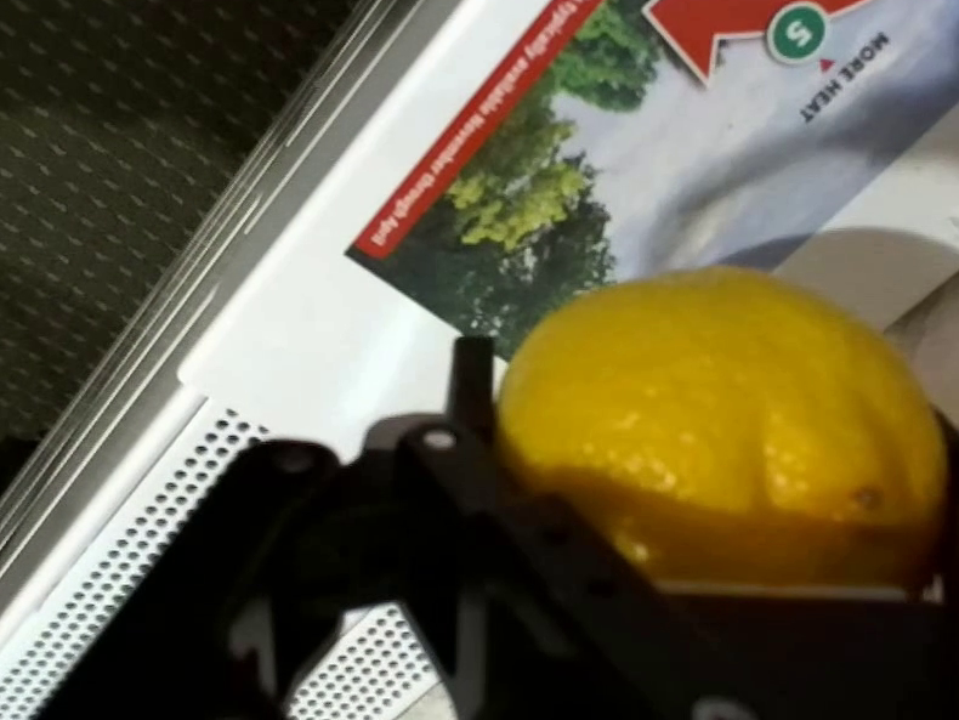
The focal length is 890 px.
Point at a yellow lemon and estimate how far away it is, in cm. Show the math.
Pixel: (726, 391)
Opposite edges: (499, 432), (941, 432)
Span in the image = 941 - 499 = 442 px
Physical span ≈ 6.5 cm
Depth = focal length · physical span / span in the image = 890 · 6.5 / 442 = 13.1 cm
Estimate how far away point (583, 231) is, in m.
0.187
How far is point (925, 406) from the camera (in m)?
0.133
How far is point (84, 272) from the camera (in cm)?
85.6
